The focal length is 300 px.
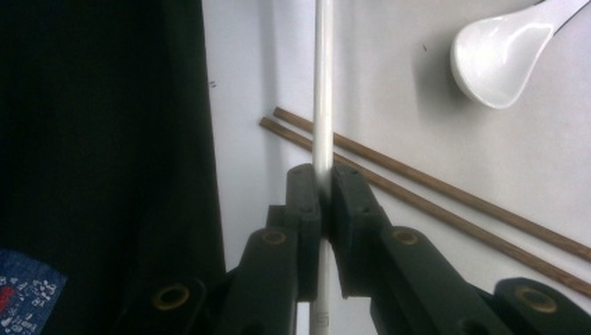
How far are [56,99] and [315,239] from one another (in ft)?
0.50

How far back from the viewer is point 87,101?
5.87 inches

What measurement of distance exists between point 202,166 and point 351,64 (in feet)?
0.29

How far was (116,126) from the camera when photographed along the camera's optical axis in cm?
15.2

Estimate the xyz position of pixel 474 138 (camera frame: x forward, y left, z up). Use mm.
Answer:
(156, -93, 15)

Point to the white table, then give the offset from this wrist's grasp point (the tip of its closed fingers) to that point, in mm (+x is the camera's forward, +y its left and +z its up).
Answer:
(390, 77), offset (38, -39, 51)

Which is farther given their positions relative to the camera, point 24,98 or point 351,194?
point 24,98

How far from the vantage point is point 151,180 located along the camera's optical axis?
0.518 feet

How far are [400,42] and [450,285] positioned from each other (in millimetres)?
132

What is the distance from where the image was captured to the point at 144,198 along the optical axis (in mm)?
161

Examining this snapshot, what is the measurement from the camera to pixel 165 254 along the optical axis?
6.49 inches

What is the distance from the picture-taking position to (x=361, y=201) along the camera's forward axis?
0.08 m

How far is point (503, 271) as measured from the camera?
15.5 centimetres

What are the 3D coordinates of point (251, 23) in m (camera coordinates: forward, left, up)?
(0.142, 0.020, 0.068)

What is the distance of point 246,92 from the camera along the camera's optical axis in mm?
140

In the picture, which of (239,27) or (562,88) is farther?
(562,88)

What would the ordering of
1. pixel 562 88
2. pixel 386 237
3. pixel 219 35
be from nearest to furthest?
pixel 386 237, pixel 219 35, pixel 562 88

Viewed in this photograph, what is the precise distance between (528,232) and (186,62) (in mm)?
194
